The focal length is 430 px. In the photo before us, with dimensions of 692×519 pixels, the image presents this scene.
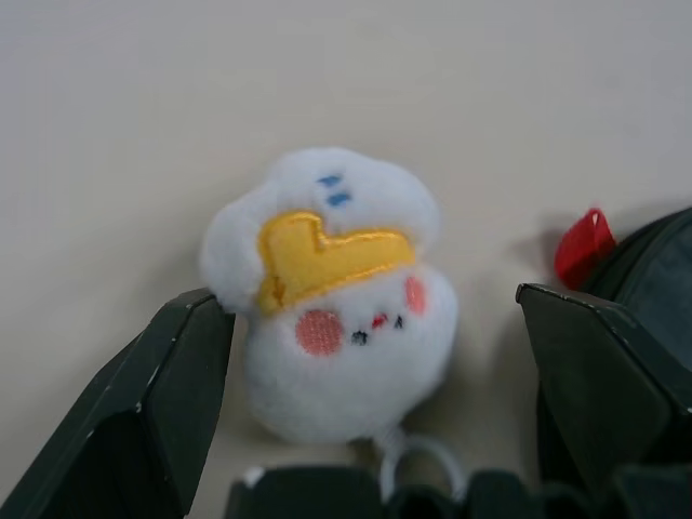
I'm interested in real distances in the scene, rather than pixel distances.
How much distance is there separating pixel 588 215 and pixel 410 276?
0.213ft

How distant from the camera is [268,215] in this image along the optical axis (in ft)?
0.297

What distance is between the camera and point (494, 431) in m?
0.101

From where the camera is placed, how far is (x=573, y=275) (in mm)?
120

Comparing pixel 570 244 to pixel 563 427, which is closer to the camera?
pixel 563 427

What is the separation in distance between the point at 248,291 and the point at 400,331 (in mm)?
33

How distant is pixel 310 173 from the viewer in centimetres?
9.0

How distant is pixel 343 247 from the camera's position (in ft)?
0.304

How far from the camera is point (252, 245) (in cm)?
9.0

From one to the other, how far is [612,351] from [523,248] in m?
0.062

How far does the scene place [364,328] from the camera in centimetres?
9.0

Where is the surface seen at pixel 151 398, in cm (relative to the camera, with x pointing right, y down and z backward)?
(-2.8, 1.9, -6.0)

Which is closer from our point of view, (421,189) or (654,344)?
(654,344)

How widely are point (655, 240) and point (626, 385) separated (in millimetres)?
68

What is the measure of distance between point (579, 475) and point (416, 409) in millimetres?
36

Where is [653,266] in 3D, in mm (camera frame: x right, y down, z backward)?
(81, 1, -110)

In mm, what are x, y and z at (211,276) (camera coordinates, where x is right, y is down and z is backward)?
(-28, 3, -88)

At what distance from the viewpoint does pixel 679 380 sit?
0.061 metres

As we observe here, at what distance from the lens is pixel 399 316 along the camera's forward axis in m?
0.091
